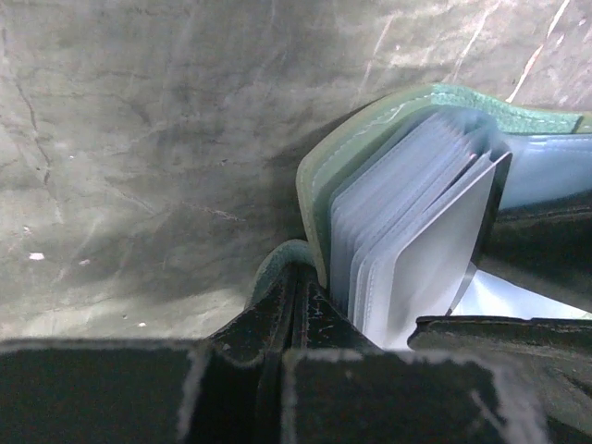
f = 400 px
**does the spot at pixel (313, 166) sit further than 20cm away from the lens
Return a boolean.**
false

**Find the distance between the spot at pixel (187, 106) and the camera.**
~9.5cm

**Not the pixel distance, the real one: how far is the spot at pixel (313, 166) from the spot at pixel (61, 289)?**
~7.9cm

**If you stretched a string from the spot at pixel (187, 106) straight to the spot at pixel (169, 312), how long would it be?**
~7.5cm

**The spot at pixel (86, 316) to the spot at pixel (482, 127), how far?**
~13.4cm

